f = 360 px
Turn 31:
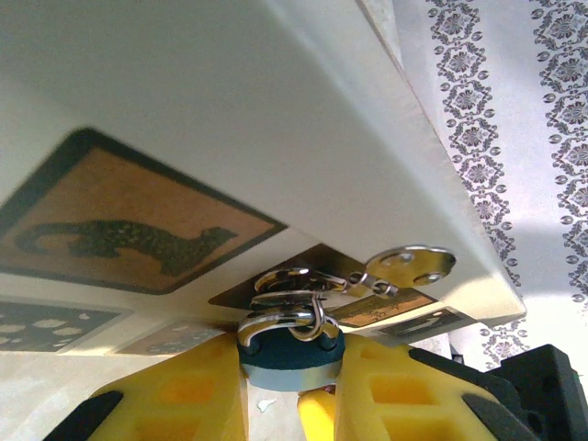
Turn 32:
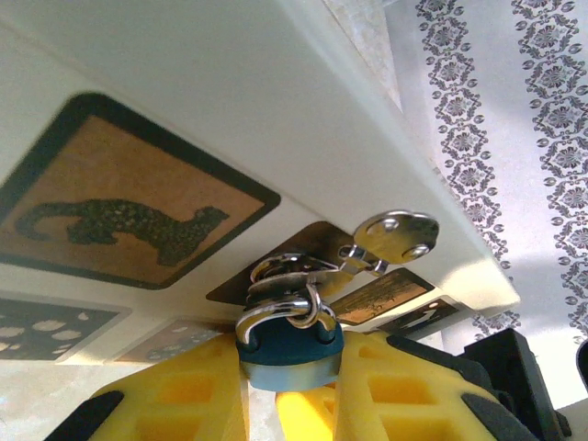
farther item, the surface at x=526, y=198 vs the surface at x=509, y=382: The surface at x=526, y=198.
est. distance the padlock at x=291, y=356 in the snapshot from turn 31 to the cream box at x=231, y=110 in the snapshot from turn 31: 2.3 inches.
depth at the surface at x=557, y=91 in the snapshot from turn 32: 20.5 inches.
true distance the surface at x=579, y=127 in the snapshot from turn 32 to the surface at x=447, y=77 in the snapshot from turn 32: 8.0 inches.
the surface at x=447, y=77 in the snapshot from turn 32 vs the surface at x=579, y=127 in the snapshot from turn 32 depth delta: 3.6 inches.
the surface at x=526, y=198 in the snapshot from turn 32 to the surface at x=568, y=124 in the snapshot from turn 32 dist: 4.6 inches.
